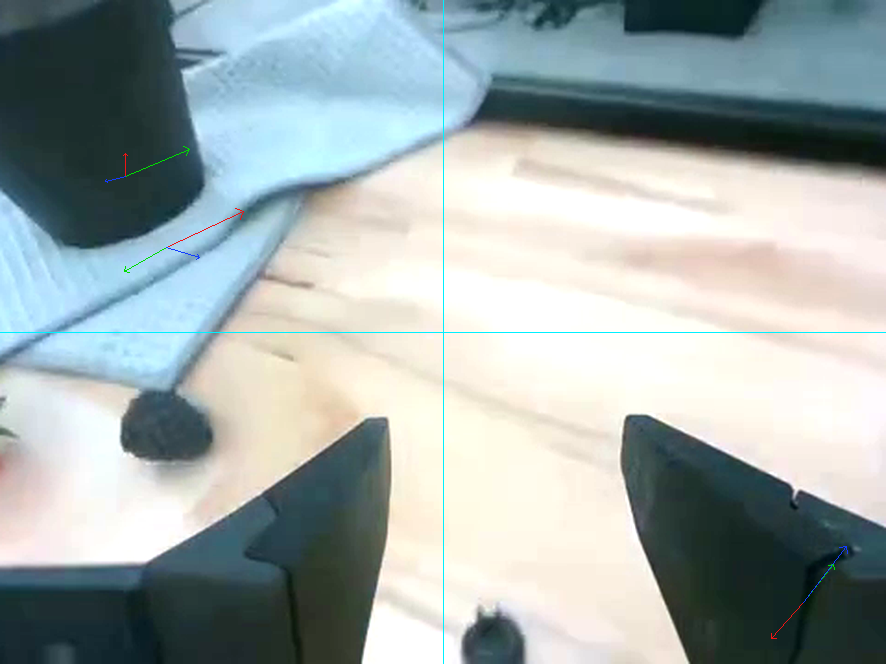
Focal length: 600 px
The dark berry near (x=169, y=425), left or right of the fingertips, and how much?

Left: 0.098 meters

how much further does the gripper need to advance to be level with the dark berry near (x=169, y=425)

0.068 meters

